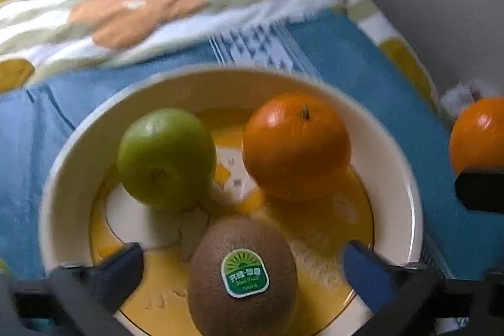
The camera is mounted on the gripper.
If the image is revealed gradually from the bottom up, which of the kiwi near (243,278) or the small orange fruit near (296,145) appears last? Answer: The small orange fruit
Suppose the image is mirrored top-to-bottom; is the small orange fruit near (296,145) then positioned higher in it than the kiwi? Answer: No
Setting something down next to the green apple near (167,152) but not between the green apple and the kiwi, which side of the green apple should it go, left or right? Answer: Left
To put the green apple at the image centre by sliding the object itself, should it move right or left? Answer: Right
